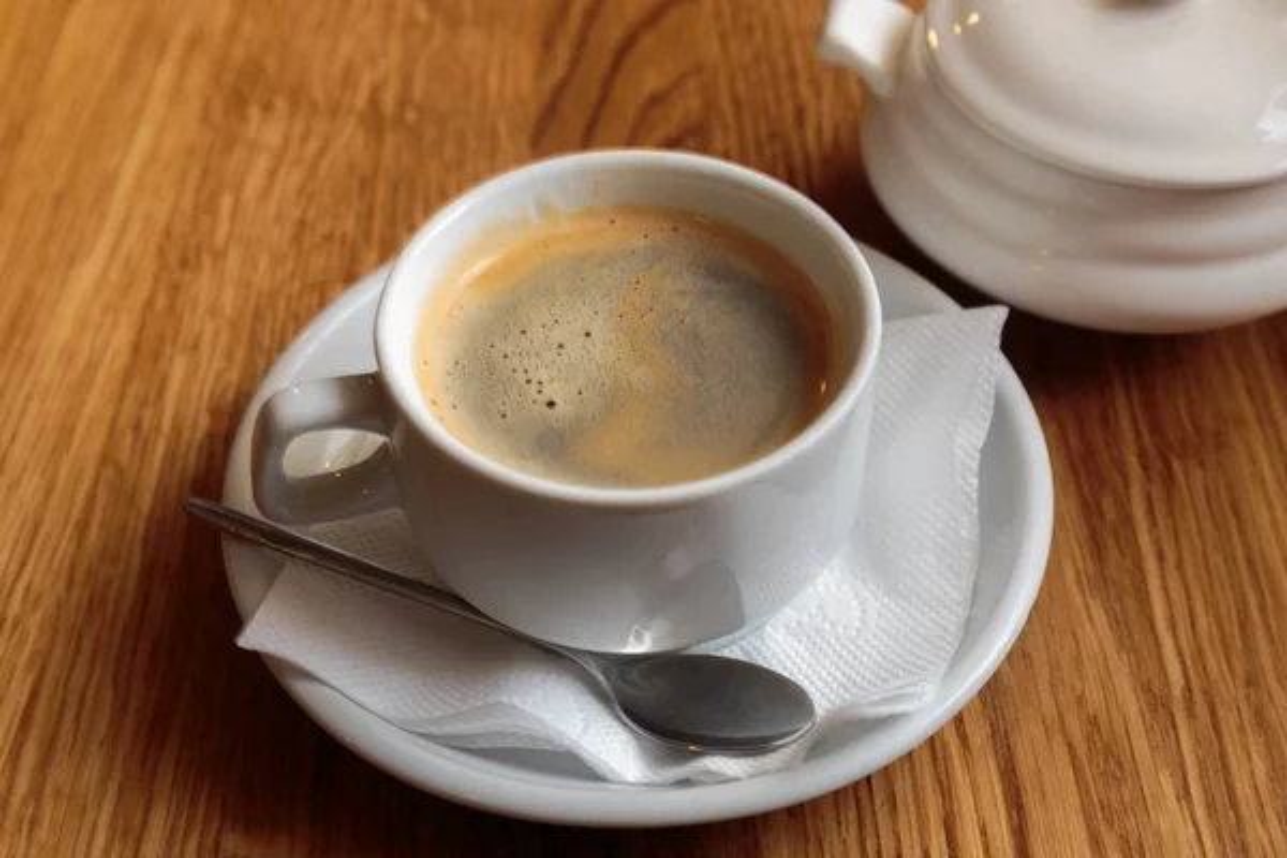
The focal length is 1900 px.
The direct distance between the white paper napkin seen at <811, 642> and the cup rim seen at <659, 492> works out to 6 cm.
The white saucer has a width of 14 cm.
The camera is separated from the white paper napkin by 35 cm.
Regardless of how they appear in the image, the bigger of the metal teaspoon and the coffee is the metal teaspoon.
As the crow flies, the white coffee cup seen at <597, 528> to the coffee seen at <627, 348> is 5 cm.
